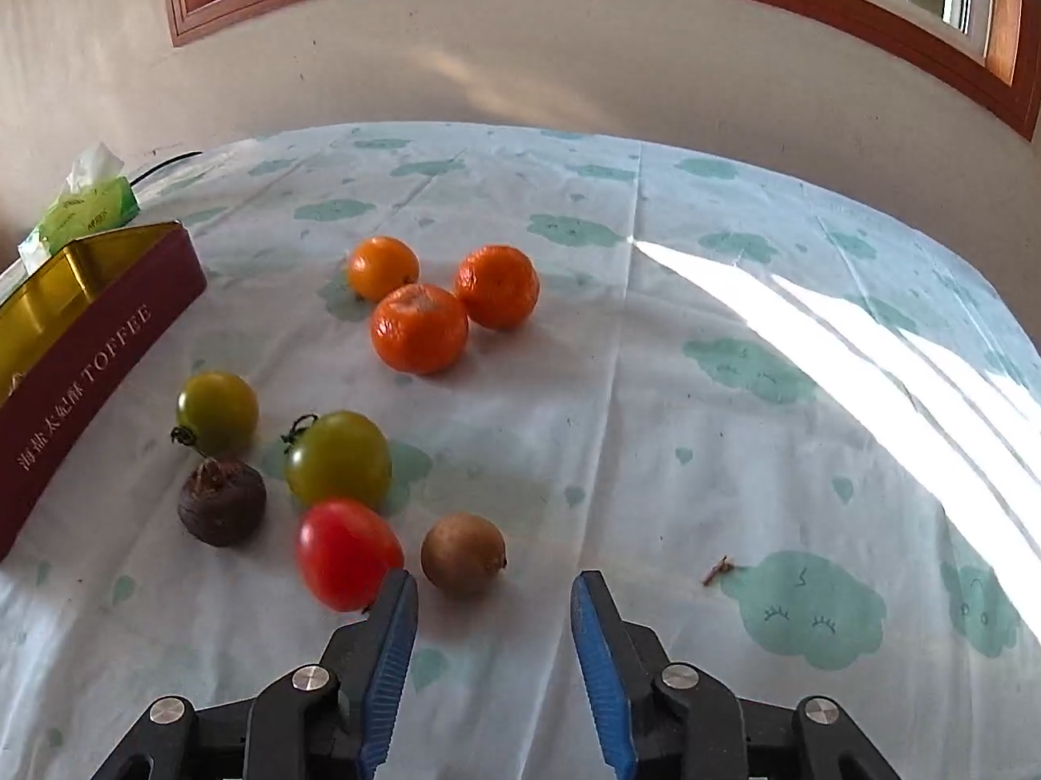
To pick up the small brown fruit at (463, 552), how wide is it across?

0.024 meters

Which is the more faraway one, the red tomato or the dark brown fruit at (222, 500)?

the dark brown fruit

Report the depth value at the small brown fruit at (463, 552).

0.140 meters

